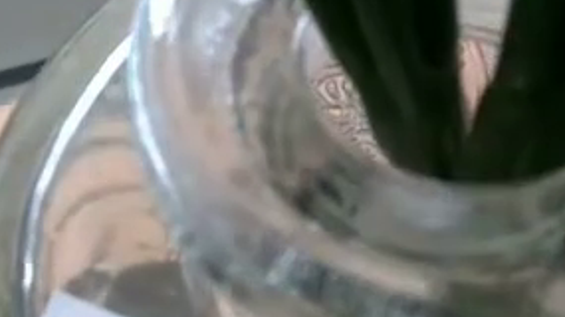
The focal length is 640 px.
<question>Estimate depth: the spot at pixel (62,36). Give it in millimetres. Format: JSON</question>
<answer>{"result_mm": 1747}</answer>
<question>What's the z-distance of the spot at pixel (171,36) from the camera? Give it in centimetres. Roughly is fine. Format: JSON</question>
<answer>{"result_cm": 9}</answer>
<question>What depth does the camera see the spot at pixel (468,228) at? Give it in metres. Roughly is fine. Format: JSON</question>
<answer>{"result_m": 0.08}</answer>
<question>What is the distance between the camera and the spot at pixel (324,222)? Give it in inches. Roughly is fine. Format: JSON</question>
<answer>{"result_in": 3}</answer>
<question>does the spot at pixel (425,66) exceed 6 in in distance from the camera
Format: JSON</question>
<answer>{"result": false}</answer>
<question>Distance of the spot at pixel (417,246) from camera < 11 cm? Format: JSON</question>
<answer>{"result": true}</answer>
